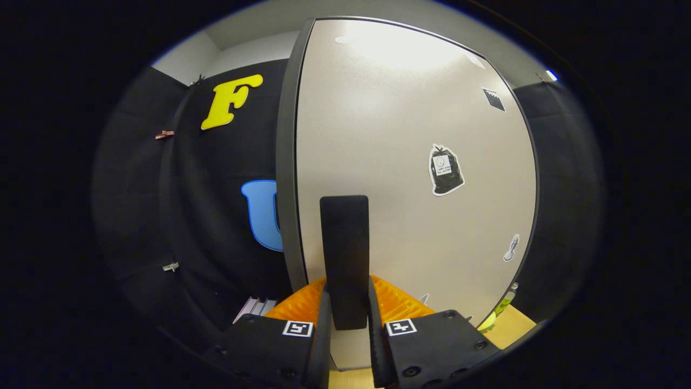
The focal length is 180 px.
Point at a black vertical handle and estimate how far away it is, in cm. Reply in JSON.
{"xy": [344, 209], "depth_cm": 10.7}
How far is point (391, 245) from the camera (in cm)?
15.1
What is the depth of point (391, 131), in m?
0.140
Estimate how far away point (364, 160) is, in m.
0.140
